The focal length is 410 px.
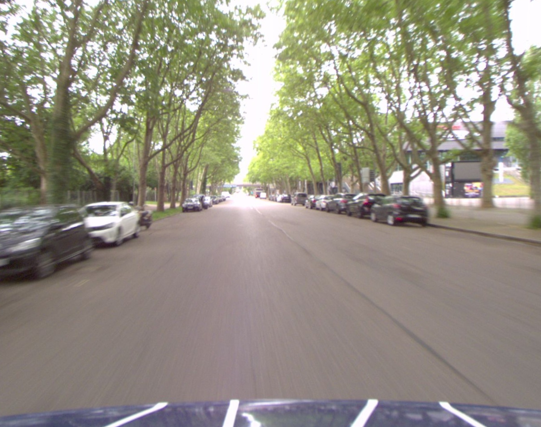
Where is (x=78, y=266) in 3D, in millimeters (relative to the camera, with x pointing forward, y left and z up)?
(10174, 4975, -1347)

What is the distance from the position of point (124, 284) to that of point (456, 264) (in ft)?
25.5

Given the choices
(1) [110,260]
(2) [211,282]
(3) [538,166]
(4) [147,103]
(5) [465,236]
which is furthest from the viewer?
(4) [147,103]

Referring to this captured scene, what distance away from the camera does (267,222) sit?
24.1 m

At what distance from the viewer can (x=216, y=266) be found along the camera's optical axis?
9.62 metres

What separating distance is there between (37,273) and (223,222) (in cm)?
1596

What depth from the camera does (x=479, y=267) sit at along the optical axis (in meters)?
10.1

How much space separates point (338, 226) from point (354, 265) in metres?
11.8

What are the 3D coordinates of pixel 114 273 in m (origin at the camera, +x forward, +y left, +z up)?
(8.95, 3.55, -1.34)

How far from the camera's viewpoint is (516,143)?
2366 inches

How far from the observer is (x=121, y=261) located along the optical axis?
10.7m

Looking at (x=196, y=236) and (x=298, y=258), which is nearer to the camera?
(x=298, y=258)

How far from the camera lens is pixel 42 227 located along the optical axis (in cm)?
1012

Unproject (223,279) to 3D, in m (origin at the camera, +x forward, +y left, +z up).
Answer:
(8.12, 0.99, -1.30)

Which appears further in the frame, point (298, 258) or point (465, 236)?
point (465, 236)

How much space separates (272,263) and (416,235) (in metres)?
9.48

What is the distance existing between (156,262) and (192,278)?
2487 millimetres

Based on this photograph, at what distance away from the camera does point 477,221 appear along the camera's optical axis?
23.2 metres

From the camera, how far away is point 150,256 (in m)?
11.3

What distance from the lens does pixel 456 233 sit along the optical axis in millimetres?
18527

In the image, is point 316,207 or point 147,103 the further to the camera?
point 316,207

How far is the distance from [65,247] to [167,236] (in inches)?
309

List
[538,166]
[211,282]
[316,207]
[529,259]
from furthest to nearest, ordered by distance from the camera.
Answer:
1. [316,207]
2. [538,166]
3. [529,259]
4. [211,282]
